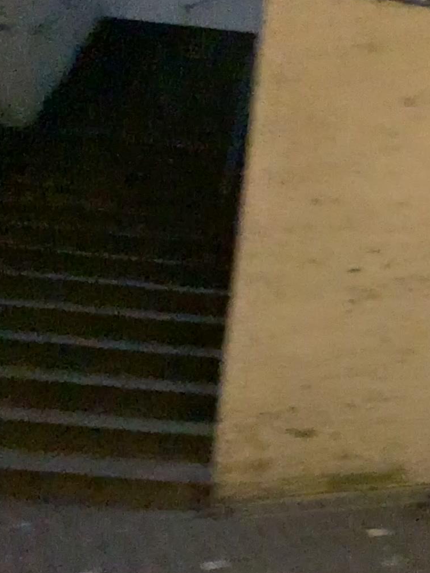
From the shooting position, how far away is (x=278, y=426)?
14.9 feet

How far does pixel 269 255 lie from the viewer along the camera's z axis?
4.54 m

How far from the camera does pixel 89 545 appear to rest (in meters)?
3.84

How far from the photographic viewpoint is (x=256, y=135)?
179 inches

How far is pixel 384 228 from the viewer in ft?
15.3

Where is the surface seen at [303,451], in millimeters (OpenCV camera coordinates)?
(447, 834, 4554)

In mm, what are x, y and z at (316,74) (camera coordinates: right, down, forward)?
(506, -1048, 4577)

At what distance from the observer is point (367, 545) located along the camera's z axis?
3.97m

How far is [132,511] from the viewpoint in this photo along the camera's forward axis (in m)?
4.37

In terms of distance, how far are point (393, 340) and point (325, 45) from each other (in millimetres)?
1525

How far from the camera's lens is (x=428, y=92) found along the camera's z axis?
4.70 meters

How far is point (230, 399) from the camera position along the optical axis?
452 cm

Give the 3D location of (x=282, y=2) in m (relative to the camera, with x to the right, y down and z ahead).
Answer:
(0.33, -1.40, 4.57)
